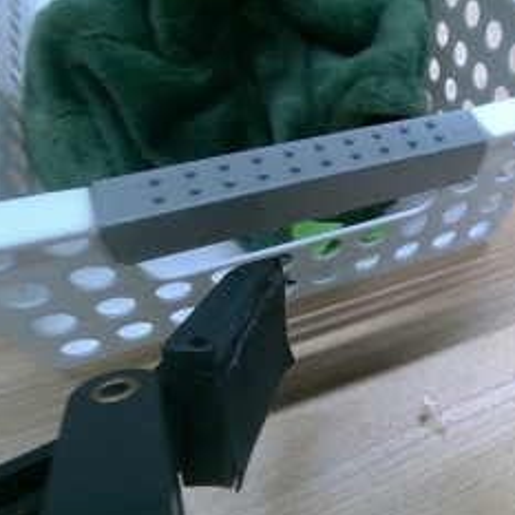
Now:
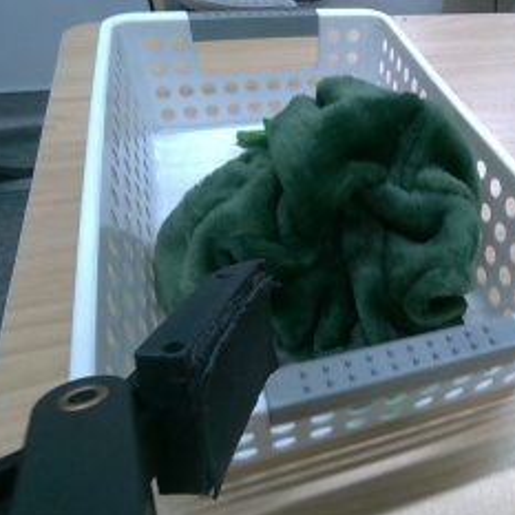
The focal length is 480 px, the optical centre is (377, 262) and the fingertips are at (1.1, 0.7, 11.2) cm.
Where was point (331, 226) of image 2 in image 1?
[232, 38]
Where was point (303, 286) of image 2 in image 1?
[206, 122]
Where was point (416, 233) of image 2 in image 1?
[346, 42]
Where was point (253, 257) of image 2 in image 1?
[117, 70]
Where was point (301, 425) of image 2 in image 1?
[198, 284]
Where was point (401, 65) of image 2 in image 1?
out of view
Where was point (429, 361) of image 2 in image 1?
[347, 163]
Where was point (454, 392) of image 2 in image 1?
[406, 249]
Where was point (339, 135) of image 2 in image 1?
out of view
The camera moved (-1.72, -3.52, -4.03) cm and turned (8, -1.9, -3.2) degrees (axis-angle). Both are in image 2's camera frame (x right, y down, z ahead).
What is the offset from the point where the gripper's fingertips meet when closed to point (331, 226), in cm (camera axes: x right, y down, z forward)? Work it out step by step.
In image 1: (232, 38)
Lens distortion: small
Corrected for the turn = (232, 38) rotated by (-8, 1.9, 3.2) degrees = (266, 110)
Shift in y = 110 - 226 = -116 px
Pixels from centre = 110 - 262 = -152 px
Depth = (focal length × move down - pixels from centre × move ahead) / shift = (480 × (-3.52) - (-152) × (-4.03)) / (-116) = (-1689.6 - 612.56) / (-116) = -2302.16 / (-116) = 19.8 cm
Right of the camera = (x - centre x) × depth / focal length = (331 - 377) × 19.8 / 480 = -1.9 cm
Down from the camera = (y - centre y) × depth / focal length = (226 - 262) × 19.8 / 480 = -1.5 cm
From the fingertips = (right, down, depth) - fingertips = (-1.9, -1.5, 19.8) - (1.1, 0.7, 11.2) = (-3.0, -2.2, 8.6) cm
Between the fingers? no
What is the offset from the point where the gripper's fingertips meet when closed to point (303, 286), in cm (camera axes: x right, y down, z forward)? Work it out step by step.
In image 1: (206, 122)
Lens distortion: small
Corrected for the turn = (206, 122) rotated by (-8, 1.9, 3.2) degrees = (235, 185)
Shift in y = 185 - 286 = -101 px
Pixels from centre = 185 - 262 = -77 px
Depth = (focal length × move down - pixels from centre × move ahead) / shift = (480 × (-3.52) - (-77) × (-4.03)) / (-101) = (-1689.6 - 310.31) / (-101) = -1999.91 / (-101) = 19.8 cm
Right of the camera = (x - centre x) × depth / focal length = (303 - 377) × 19.8 / 480 = -3.1 cm
Down from the camera = (y - centre y) × depth / focal length = (286 - 262) × 19.8 / 480 = 1.0 cm
From the fingertips = (right, down, depth) - fingertips = (-3.1, 1.0, 19.8) - (1.1, 0.7, 11.2) = (-4.2, 0.3, 8.6) cm
Between the fingers? no
